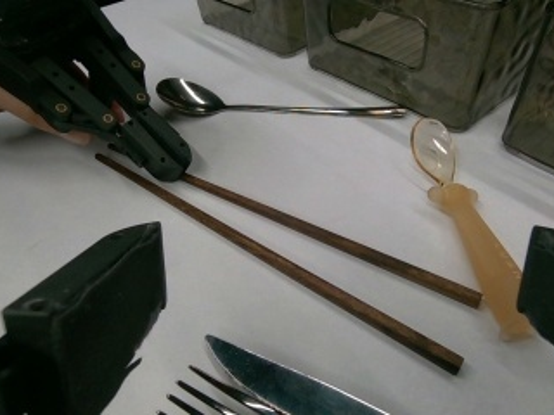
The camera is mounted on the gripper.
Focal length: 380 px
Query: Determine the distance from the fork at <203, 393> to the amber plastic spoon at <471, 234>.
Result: ~13.1 cm.
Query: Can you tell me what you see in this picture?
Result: Chopsticks, spoons, a knife and a fork lie on a white surface, with dark see-through containers behind them and black gripper parts around the edges.
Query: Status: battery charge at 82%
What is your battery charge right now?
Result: My battery charge is at 82%.
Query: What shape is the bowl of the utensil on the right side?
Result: Oval
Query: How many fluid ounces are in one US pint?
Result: There are 16 fluid ounces in one US pint.
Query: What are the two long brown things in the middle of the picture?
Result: A pair of chopsticks
